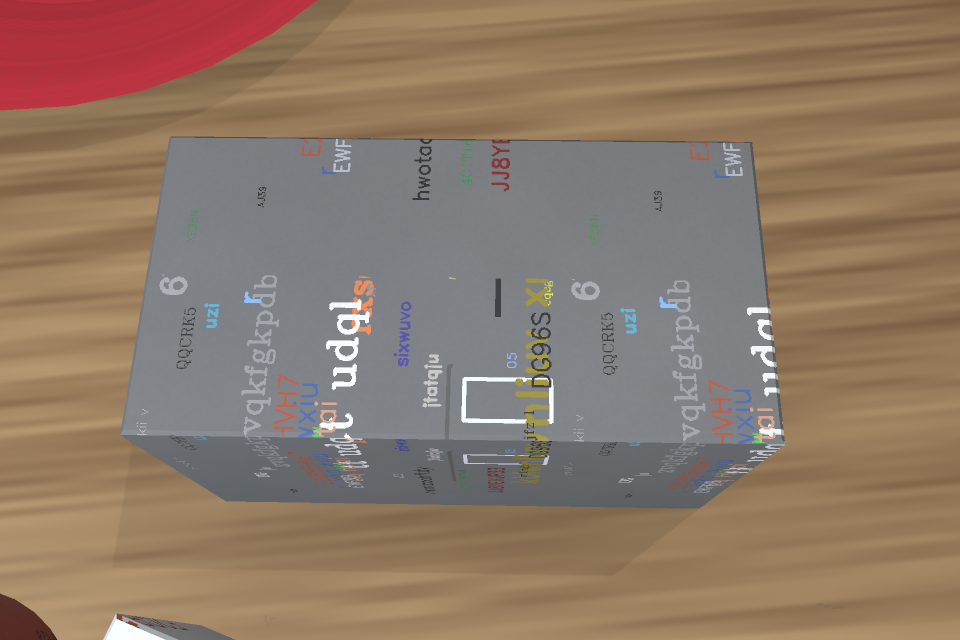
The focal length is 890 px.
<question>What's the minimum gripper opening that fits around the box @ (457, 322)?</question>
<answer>About 12.1 cm</answer>
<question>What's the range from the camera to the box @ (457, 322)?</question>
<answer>About 17.0 cm</answer>
